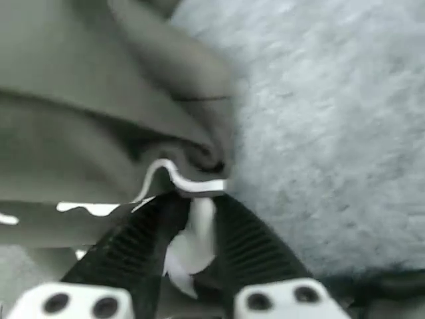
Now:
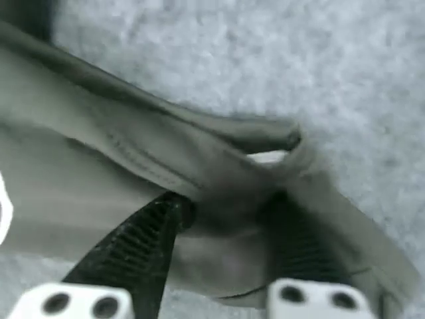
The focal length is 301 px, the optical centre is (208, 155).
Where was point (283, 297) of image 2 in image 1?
on the gripper
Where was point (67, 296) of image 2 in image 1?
on the gripper
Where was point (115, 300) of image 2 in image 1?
on the gripper
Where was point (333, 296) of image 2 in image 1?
on the gripper
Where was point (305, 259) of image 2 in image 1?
on the gripper
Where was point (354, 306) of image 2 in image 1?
on the gripper
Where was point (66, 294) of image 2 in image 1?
on the gripper
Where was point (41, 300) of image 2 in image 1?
on the gripper
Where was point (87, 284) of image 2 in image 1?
on the gripper
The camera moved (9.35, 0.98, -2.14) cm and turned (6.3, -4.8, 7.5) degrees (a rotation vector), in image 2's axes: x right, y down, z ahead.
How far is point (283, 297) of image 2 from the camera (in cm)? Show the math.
Same point in image 1: it moves with the camera, so can't triangulate
Estimated depth ≈ 7.5 cm
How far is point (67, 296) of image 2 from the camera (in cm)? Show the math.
Same point in image 1: it moves with the camera, so can't triangulate
Estimated depth ≈ 7.4 cm
